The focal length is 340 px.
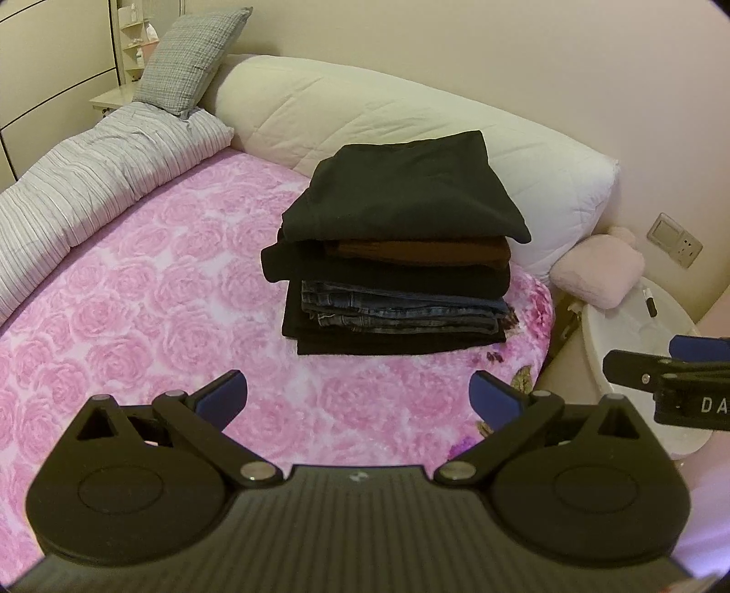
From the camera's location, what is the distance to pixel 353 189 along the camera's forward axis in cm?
44.5

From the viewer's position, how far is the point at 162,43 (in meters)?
0.776

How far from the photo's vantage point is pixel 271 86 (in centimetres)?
78.2

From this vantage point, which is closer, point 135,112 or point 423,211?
point 423,211

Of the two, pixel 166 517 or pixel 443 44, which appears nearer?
pixel 166 517

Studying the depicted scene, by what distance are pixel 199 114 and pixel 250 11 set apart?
37.4cm

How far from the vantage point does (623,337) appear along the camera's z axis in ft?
1.813

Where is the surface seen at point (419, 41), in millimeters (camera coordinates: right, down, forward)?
(150, -625, 675)

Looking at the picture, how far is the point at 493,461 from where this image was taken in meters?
0.063

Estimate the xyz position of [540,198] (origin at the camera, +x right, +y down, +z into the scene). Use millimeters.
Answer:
(369, -190, 604)

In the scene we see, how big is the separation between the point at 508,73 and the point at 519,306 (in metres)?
0.538

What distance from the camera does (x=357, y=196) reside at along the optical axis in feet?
1.415

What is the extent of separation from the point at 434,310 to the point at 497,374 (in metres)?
0.152

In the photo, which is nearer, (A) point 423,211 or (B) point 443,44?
(A) point 423,211

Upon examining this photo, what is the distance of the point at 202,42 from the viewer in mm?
726

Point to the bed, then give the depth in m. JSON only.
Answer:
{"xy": [137, 310], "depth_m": 0.552}

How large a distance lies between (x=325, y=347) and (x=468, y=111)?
1.872 feet

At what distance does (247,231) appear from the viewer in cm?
70.7
